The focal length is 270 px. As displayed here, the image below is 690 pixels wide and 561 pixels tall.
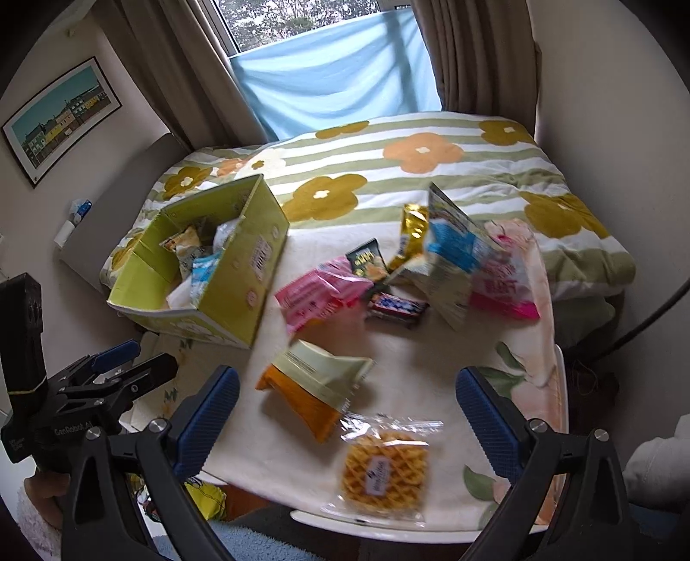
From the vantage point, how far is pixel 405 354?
0.956ft

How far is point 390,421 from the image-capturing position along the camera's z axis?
253mm

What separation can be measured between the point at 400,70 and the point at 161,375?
1604mm

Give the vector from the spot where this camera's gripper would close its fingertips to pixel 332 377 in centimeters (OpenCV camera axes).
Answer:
(-1.4, 4.7, 12.8)

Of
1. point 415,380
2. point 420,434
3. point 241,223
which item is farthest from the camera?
point 241,223

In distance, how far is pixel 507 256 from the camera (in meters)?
0.29

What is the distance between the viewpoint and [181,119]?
111.6 cm

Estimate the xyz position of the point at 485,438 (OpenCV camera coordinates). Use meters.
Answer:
(0.053, 0.054, 0.079)

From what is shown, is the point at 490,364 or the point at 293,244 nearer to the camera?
the point at 490,364

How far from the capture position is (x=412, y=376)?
0.28 m

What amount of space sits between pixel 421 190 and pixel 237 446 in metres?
0.76

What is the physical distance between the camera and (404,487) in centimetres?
19.2

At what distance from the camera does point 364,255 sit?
1.241 ft

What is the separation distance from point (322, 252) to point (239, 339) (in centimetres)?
18.8

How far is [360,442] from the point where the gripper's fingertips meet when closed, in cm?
15.2

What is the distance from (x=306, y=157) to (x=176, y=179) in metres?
0.80

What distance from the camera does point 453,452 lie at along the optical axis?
0.708 ft

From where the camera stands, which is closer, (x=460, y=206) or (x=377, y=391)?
(x=377, y=391)

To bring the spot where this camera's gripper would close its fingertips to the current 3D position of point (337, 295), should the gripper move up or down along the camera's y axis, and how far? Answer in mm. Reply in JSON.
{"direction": "up", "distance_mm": 36}

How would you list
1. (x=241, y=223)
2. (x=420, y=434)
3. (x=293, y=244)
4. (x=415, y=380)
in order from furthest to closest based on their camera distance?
(x=293, y=244) > (x=241, y=223) > (x=415, y=380) > (x=420, y=434)

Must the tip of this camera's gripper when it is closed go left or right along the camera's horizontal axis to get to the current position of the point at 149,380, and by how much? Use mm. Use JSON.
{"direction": "left", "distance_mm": 108}

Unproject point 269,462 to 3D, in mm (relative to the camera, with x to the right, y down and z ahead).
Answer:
(-87, 193, 253)

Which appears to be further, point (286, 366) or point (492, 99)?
point (492, 99)

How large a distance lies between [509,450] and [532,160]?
958mm

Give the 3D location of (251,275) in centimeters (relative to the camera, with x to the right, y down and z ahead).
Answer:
(-12.9, -2.6, 34.8)

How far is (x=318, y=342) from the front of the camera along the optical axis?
1.075 ft

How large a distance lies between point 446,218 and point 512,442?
228 millimetres
